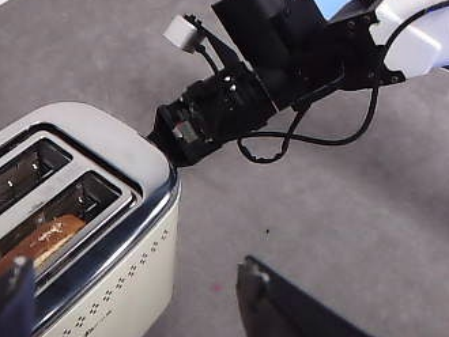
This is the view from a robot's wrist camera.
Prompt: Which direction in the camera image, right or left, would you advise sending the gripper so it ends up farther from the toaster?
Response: Right.

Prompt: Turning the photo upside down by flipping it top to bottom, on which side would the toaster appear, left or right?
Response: Left.

